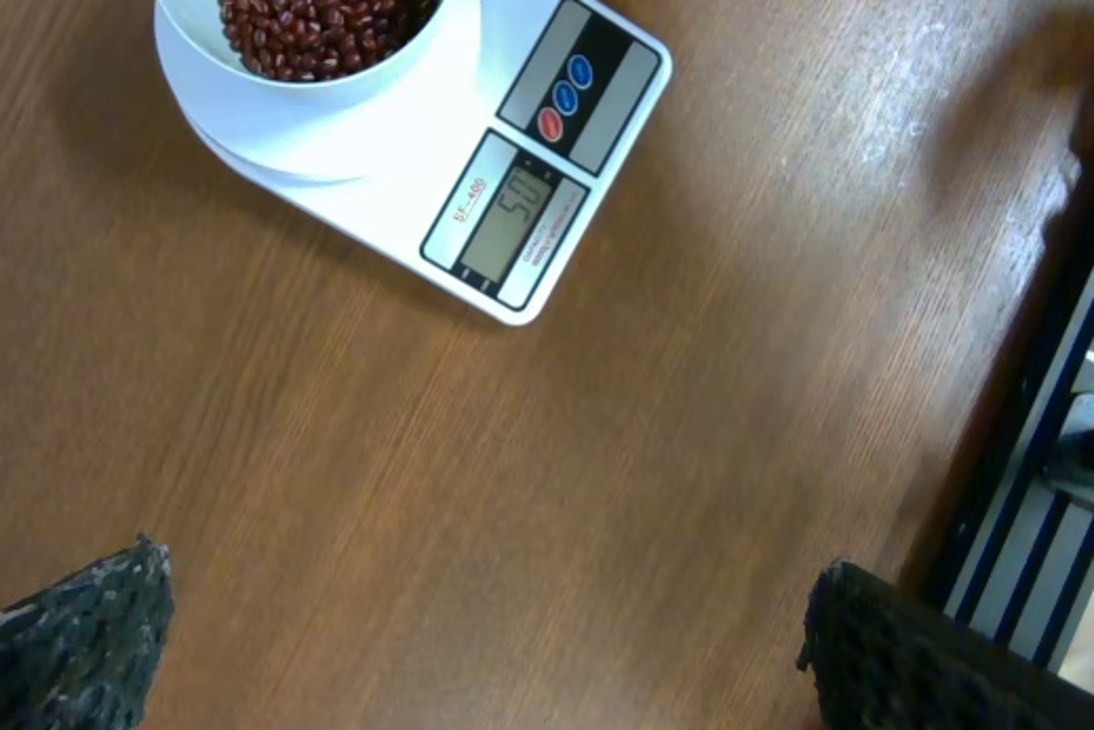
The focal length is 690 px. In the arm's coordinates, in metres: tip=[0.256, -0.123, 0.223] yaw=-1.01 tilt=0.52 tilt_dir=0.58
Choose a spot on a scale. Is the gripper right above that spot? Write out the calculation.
Scale: at (460, 169)
Spot straight below the gripper: (503, 453)
Error right in the picture ≈ -0.020 m
Error up in the picture ≈ 0.130 m
Picture right, in the arm's axes = (cos(yaw), sin(yaw)) = (cos(-1.01), sin(-1.01)) = (0.532, -0.847)
Picture up, in the arm's axes = (-sin(yaw), cos(yaw)) = (0.847, 0.532)
Move = error right × picture right + error up × picture up = -0.020 × (0.532, -0.847) + 0.130 × (0.847, 0.532) = (0.099, 0.086) m
New position = tip + move = (0.256, -0.123) + (0.099, 0.086) = (0.355, -0.037) m
Distance to move = √(0.099² + 0.086²) = 0.131 m
Lined up (within 0.02 m)? 0.131 ≥ 0.02, so no
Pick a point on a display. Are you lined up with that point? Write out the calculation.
Display: at (511, 216)
Spot straight below the gripper: (503, 453)
Error right in the picture ≈ 0.003 m
Error up in the picture ≈ 0.110 m
Picture right, in the arm's axes = (cos(yaw), sin(yaw)) = (cos(-1.01), sin(-1.01)) = (0.532, -0.847)
Picture up, in the arm's axes = (-sin(yaw), cos(yaw)) = (0.847, 0.532)
Move = error right × picture right + error up × picture up = 0.003 × (0.532, -0.847) + 0.110 × (0.847, 0.532) = (0.095, 0.056) m
New position = tip + move = (0.256, -0.123) + (0.095, 0.056) = (0.351, -0.067) m
Distance to move = √(0.095² + 0.056²) = 0.110 m
Lined up (within 0.02 m)? 0.110 ≥ 0.02, so no
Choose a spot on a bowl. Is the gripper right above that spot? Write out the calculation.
Bowl: at (192, 9)
Spot straight below the gripper: (503, 453)
Error right in the picture ≈ -0.124 m
Error up in the picture ≈ 0.180 m
Picture right, in the arm's axes = (cos(yaw), sin(yaw)) = (cos(-1.01), sin(-1.01)) = (0.532, -0.847)
Picture up, in the arm's axes = (-sin(yaw), cos(yaw)) = (0.847, 0.532)
Move = error right × picture right + error up × picture up = -0.124 × (0.532, -0.847) + 0.180 × (0.847, 0.532) = (0.086, 0.201) m
New position = tip + move = (0.256, -0.123) + (0.086, 0.201) = (0.342, 0.078) m
Distance to move = √(0.086² + 0.201²) = 0.219 m
Lined up (within 0.02 m)? 0.219 ≥ 0.02, so no
